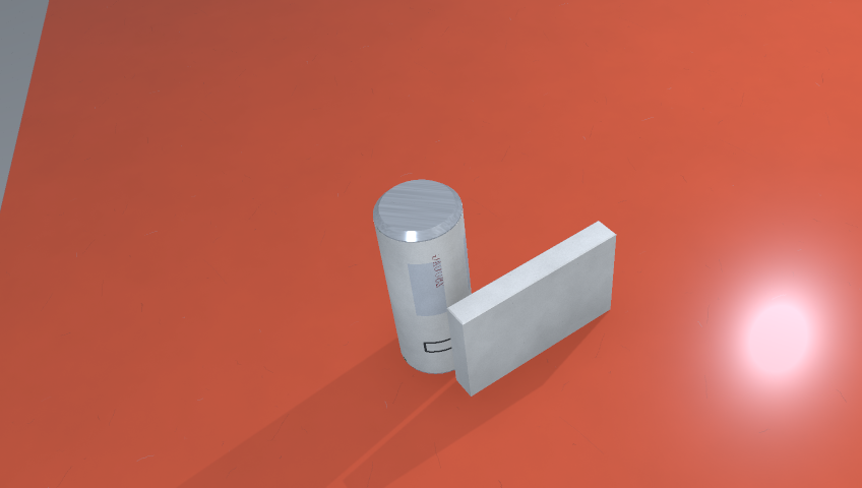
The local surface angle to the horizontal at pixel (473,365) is 90 degrees.
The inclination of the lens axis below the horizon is 44 degrees.
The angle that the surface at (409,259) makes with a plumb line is 0 degrees.
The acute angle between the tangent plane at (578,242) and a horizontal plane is 0 degrees.
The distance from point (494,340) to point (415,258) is 8 centimeters.
